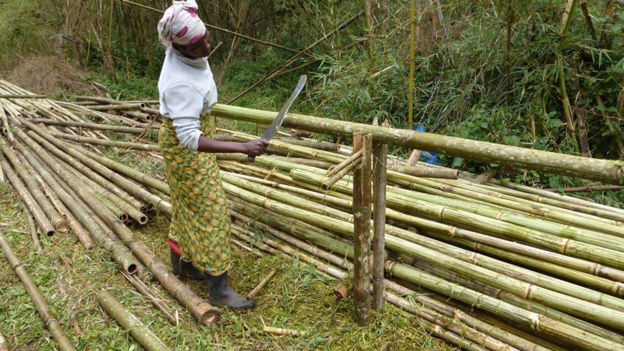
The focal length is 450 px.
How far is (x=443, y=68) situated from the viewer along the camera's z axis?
4.87 metres

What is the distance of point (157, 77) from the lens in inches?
352

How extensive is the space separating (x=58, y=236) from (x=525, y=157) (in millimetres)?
3188

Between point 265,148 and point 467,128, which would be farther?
point 467,128

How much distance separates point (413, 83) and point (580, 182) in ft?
5.85

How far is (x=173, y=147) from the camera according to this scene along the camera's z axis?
235 centimetres

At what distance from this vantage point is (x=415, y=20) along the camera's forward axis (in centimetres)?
413

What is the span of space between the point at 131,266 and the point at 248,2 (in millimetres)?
5967

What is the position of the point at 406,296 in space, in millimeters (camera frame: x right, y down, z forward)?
(512, 657, 2428)

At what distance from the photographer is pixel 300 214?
2896mm

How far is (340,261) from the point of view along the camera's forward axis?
2.71 metres

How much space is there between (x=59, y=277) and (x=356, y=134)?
221 centimetres

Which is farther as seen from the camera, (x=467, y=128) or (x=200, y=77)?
(x=467, y=128)

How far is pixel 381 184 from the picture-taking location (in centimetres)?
215

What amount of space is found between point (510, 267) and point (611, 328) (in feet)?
1.56

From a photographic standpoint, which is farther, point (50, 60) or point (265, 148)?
point (50, 60)

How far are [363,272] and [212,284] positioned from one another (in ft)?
2.97

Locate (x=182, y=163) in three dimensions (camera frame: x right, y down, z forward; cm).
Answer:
(-68, -6, 235)

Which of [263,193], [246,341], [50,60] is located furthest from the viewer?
[50,60]

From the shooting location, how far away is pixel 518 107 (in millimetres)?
4184

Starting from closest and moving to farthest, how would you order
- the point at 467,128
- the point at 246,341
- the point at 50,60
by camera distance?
1. the point at 246,341
2. the point at 467,128
3. the point at 50,60

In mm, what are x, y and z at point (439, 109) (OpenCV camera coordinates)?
(1371, -711, 4797)

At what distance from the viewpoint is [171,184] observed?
253cm
